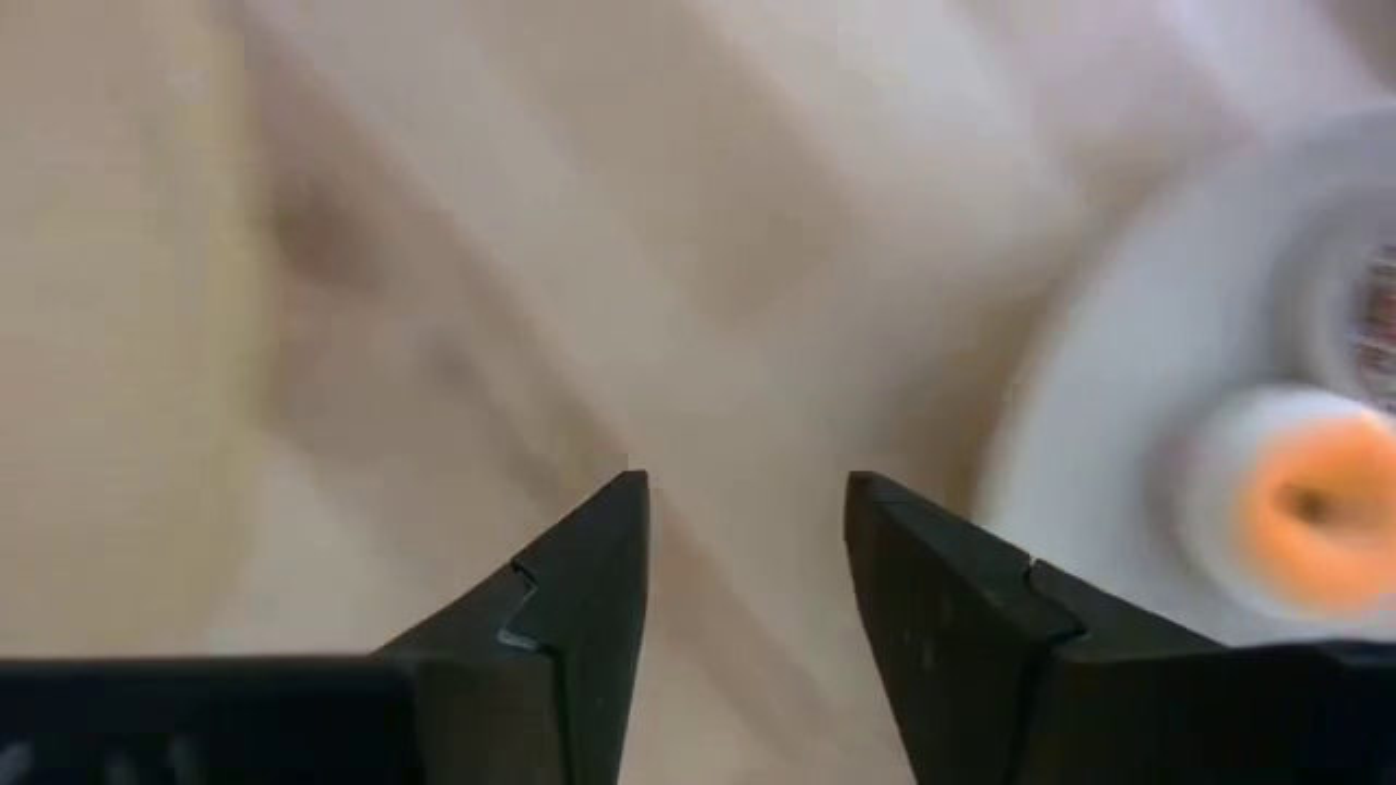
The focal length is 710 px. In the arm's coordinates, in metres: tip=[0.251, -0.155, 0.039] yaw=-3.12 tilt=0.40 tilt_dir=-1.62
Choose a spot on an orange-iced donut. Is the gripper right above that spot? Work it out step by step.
Orange-iced donut: pixel (1292, 502)
Going straight down, the gripper lands at: (738, 480)
Gap right in the picture ≈ 0.110 m
Gap up in the picture ≈ -0.003 m
Picture right, in the arm's axes = (cos(yaw), sin(yaw)) = (cos(-3.12), sin(-3.12)) = (-1.000, -0.022)
Picture up, in the arm's axes = (-sin(yaw), cos(yaw)) = (0.022, -1.000)
Move = gap right × picture right + gap up × picture up = 0.110 × (-1.000, -0.022) + (-0.003) × (0.022, -1.000) = (-0.110, 0.001) m
Goal = tip + move = (0.251, -0.155) + (-0.110, 0.001) = (0.141, -0.154) m
Distance to move = √((-0.110)² + 0.001²) = 0.110 m
Lined up (within 0.02 m)? 0.110 ≥ 0.02, so no
